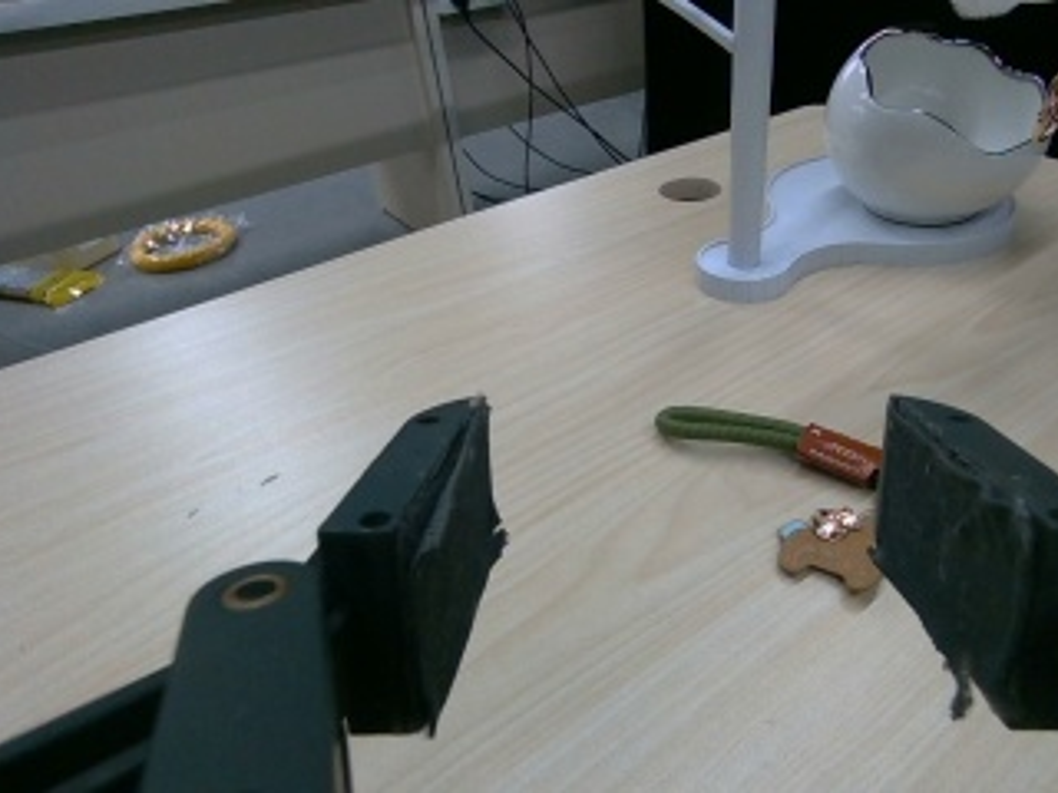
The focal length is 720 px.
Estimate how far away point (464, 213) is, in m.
1.734
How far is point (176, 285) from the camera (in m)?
1.789
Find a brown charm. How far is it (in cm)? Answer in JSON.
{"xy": [831, 553], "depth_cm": 26.7}
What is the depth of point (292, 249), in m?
1.940
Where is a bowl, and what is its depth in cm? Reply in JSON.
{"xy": [930, 140], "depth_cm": 40.4}
